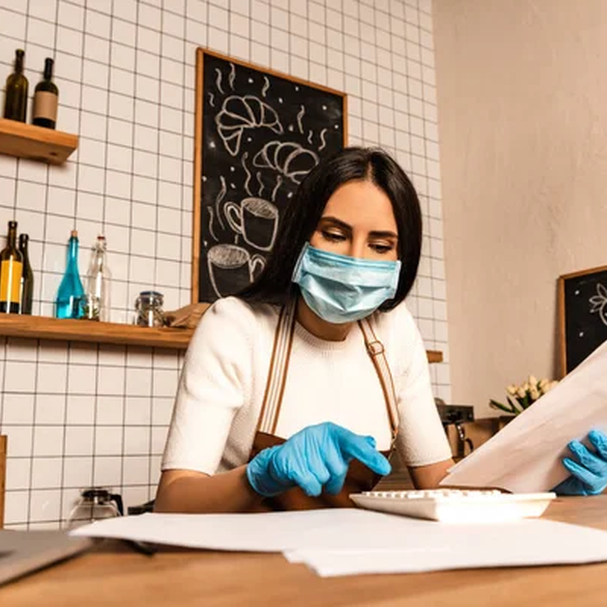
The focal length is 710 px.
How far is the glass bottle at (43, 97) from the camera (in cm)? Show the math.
Edges: (48, 57), (44, 127)
Actual size: about 21.4 cm
Size in pixels = sqrt((48 - 44)^2 + (127 - 57)^2) = 70 px
Depth = focal length * actual size / size in pixels = 710 * 21.4 / 70 = 217.1 cm
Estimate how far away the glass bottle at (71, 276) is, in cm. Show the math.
Edges: (72, 230), (72, 319)
Actual size: about 27.2 cm
Size in pixels = 319 - 230 = 89 px
Depth = focal length * actual size / size in pixels = 710 * 27.2 / 89 = 217.0 cm
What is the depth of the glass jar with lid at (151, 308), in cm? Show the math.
Edges: (149, 290), (149, 327)
Actual size: about 11.6 cm
Size in pixels = 327 - 290 = 37 px
Depth = focal length * actual size / size in pixels = 710 * 11.6 / 37 = 222.6 cm
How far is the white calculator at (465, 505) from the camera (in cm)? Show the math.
Edges: (349, 496), (556, 496)
Actual size: about 19.3 cm
Size in pixels = 556 - 349 = 207 px
Depth = focal length * actual size / size in pixels = 710 * 19.3 / 207 = 66.2 cm
